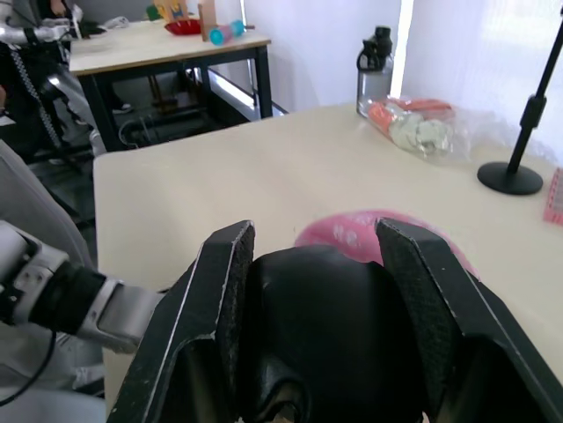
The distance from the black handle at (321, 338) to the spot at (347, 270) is 2 cm.
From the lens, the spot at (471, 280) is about 6 cm away.
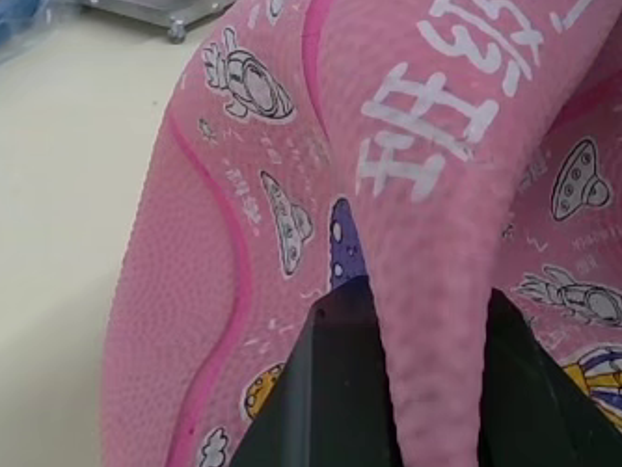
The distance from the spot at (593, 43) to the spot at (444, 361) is 5 cm.
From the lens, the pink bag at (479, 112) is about 7 cm away.
